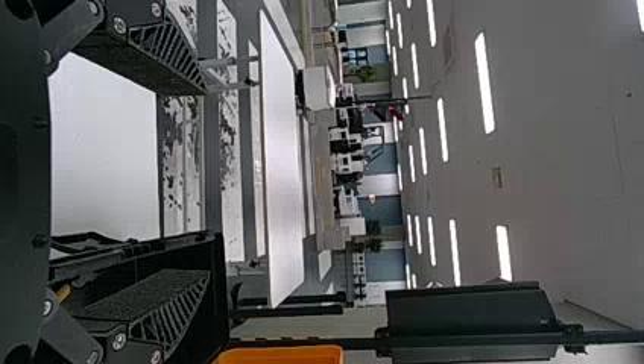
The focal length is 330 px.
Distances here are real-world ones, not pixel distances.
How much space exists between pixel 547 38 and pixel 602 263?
6.069 feet

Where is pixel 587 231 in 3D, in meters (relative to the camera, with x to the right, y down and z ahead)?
(1.921, 0.376, 2.418)

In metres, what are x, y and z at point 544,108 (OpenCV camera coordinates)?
(1.911, -0.636, 2.879)

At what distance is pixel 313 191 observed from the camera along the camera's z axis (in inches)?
261.25

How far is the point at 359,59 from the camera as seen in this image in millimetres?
9224

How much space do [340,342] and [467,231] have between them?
4.383 meters

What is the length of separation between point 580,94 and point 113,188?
9.696 feet

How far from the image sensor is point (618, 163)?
2080mm

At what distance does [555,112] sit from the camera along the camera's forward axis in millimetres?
2729

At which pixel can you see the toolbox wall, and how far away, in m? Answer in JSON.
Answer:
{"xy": [220, 302], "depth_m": 0.500}

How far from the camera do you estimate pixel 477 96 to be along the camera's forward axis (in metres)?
4.462

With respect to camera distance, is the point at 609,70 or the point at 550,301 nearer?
the point at 609,70

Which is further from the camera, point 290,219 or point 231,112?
point 231,112

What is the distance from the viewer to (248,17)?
132.12 inches

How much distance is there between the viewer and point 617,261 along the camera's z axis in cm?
214.3

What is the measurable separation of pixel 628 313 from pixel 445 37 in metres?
4.913

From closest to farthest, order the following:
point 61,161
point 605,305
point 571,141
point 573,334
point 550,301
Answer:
point 61,161 → point 573,334 → point 605,305 → point 571,141 → point 550,301

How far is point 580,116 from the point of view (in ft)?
7.880
